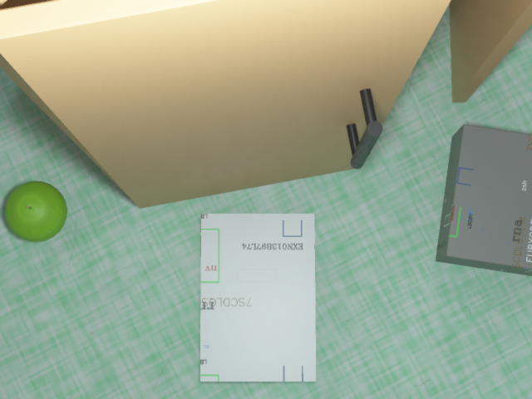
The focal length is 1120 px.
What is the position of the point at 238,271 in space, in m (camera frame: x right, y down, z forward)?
(-0.028, 0.073, 1.140)

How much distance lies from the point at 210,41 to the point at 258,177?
1.689 ft

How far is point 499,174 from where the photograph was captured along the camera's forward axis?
109.9 cm

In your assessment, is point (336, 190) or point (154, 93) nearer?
point (154, 93)

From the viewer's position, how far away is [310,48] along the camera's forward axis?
0.642 meters

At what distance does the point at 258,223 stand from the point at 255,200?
0.029 metres

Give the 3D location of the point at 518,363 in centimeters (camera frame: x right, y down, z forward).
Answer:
(25.9, 16.8, 114.4)

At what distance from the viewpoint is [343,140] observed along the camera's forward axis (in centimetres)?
97.4

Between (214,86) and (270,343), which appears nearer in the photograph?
(214,86)

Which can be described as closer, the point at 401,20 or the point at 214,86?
the point at 401,20

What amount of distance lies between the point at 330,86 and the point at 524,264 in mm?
421

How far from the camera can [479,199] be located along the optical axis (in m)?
1.096

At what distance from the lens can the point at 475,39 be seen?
41.27 inches

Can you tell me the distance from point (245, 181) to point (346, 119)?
249 mm

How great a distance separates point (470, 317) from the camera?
114.9cm

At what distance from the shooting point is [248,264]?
1.141 m

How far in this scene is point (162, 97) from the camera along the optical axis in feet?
2.273
